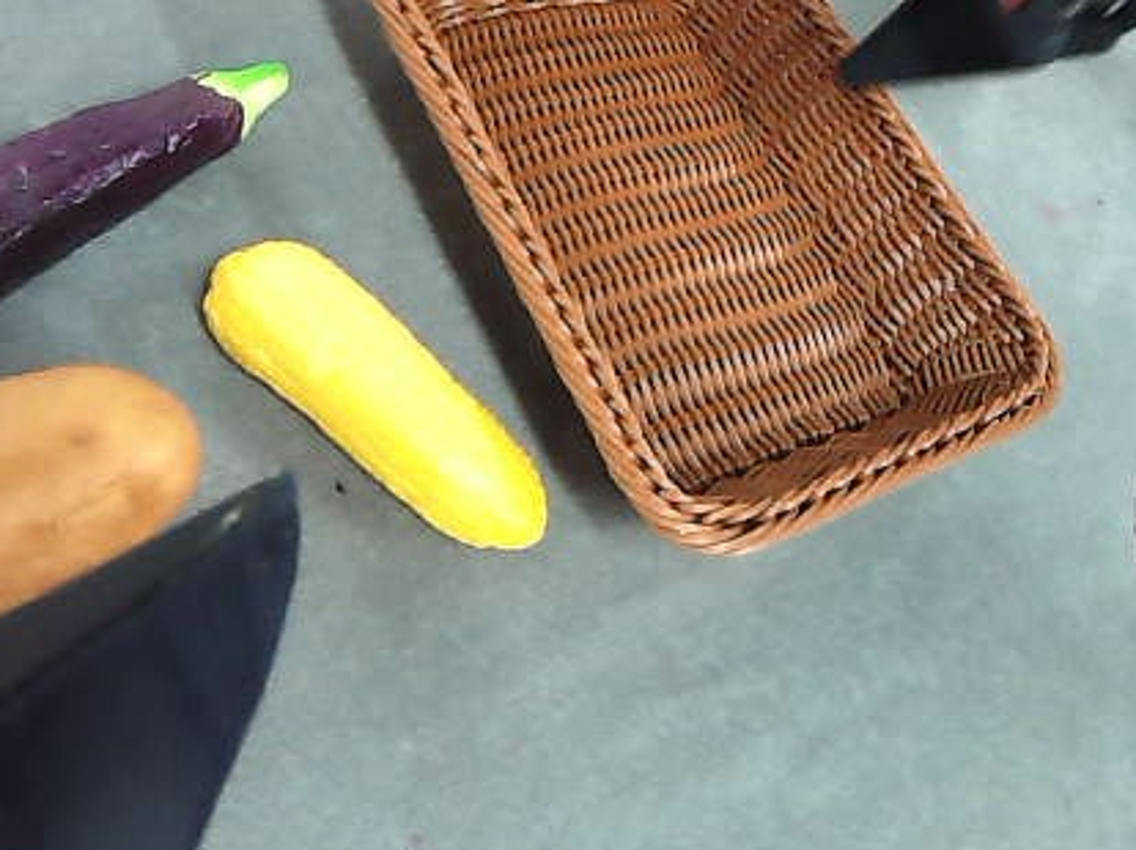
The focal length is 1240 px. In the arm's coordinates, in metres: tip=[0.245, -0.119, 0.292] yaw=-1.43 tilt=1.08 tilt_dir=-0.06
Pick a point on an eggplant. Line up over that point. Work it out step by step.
Eggplant: pixel (17, 209)
Spot straight below the gripper: below the image
Gap right in the image ≈ -0.144 m
Gap up in the image ≈ 0.191 m
Image right, in the arm's axes = (cos(yaw), sin(yaw)) = (cos(-1.43), sin(-1.43)) = (0.140, -0.990)
Image up, in the arm's axes = (-sin(yaw), cos(yaw)) = (0.990, 0.140)
Move = gap right · image right + gap up · image up = -0.144 · (0.140, -0.990) + 0.191 · (0.990, 0.140) = (0.169, 0.169) m
Target = tip + move = (0.245, -0.119) + (0.169, 0.169) = (0.414, 0.050) m
Distance to move = √(0.169² + 0.169²) = 0.239 m
Already lined up (within 0.02 m)? 0.239 ≥ 0.02, so no
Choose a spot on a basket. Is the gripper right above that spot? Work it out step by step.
Basket: pixel (698, 187)
Spot straight below the gripper: below the image
Gap right in the image ≈ 0.087 m
Gap up in the image ≈ 0.298 m
Image right, in the arm's axes = (cos(yaw), sin(yaw)) = (cos(-1.43), sin(-1.43)) = (0.140, -0.990)
Image up, in the arm's axes = (-sin(yaw), cos(yaw)) = (0.990, 0.140)
Move = gap right · image right + gap up · image up = 0.087 · (0.140, -0.990) + 0.298 · (0.990, 0.140) = (0.307, -0.044) m
Target = tip + move = (0.245, -0.119) + (0.307, -0.044) = (0.552, -0.163) m
Distance to move = √(0.307² + (-0.044)²) = 0.310 m
Lined up (within 0.02 m)? 0.310 ≥ 0.02, so no
